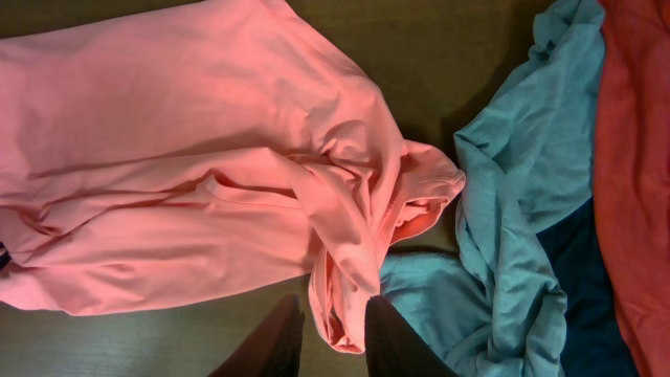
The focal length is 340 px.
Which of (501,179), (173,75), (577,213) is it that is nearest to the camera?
(501,179)

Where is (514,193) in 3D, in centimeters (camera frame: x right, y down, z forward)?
(16.4, 0.5, 30.5)

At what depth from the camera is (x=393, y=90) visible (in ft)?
1.16

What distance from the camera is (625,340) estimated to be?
0.32 metres

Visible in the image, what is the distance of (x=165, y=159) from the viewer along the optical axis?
14.32 inches

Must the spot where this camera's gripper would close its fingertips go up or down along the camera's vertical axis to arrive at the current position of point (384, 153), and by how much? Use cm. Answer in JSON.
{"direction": "up", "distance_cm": 6.6}

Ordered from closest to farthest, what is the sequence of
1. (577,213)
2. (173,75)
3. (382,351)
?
(382,351)
(577,213)
(173,75)

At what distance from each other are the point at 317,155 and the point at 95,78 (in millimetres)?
264

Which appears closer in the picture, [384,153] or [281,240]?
[384,153]

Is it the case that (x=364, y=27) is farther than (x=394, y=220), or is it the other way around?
(x=364, y=27)

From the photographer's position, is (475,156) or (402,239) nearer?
(475,156)

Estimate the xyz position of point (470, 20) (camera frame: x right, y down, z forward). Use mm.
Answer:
(138, -167, 337)

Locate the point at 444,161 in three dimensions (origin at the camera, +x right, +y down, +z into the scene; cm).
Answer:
(10.3, -2.4, 31.1)

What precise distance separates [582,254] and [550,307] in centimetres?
7.4

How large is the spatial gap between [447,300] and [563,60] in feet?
0.80

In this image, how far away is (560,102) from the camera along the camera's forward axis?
29.5 cm

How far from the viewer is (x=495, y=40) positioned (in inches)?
13.16

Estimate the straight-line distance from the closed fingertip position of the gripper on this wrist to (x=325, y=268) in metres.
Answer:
0.23

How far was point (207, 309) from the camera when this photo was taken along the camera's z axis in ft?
1.32

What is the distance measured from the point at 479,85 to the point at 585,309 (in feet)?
0.79

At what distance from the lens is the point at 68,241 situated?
0.35m

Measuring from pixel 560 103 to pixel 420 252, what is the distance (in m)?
0.19

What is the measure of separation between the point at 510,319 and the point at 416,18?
0.985 feet

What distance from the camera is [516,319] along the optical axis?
0.956 feet

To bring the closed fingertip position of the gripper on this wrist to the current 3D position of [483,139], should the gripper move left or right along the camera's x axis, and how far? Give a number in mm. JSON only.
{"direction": "right", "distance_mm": 142}

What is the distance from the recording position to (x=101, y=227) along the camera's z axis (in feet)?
1.16

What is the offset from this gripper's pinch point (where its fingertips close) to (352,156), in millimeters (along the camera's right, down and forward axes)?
(20, -64, 230)
